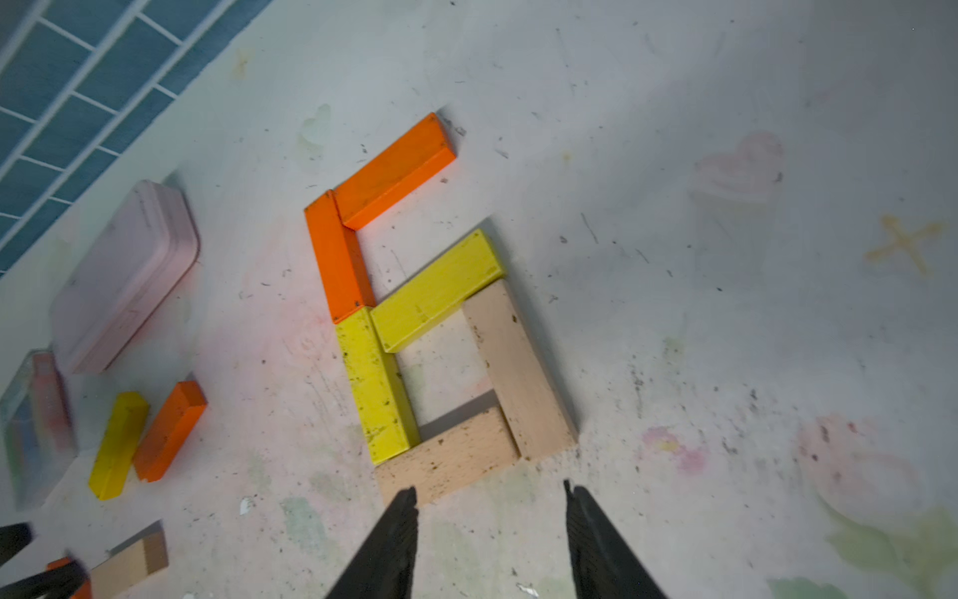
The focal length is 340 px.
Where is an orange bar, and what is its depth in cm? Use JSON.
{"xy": [337, 250], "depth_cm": 23.6}
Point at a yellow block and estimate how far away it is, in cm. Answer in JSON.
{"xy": [430, 296], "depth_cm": 20.7}
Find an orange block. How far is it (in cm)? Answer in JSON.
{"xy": [417, 156], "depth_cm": 22.0}
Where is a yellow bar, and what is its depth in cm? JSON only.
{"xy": [131, 408], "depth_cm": 31.8}
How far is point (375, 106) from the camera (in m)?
0.258
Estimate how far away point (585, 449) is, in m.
0.177
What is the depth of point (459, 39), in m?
0.234
